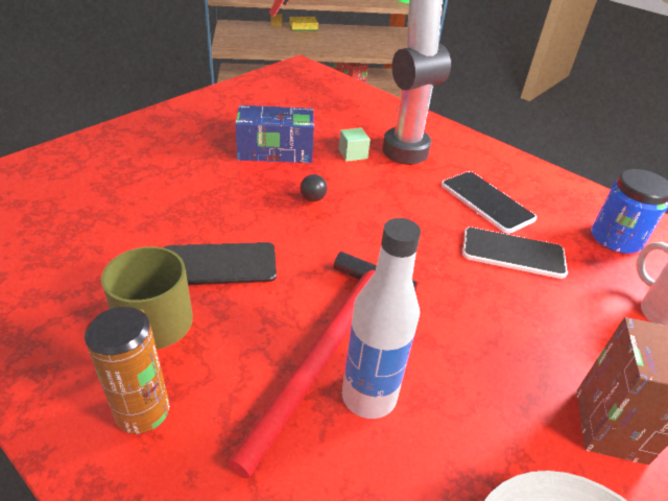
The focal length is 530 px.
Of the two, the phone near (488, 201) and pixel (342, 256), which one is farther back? the phone near (488, 201)
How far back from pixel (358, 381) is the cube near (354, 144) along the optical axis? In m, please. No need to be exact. 0.38 m
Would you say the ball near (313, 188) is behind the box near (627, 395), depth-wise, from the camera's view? yes
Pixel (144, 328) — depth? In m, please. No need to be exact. 0.46 m
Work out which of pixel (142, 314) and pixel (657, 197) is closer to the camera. pixel (142, 314)
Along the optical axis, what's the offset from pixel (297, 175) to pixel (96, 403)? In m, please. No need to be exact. -0.34 m
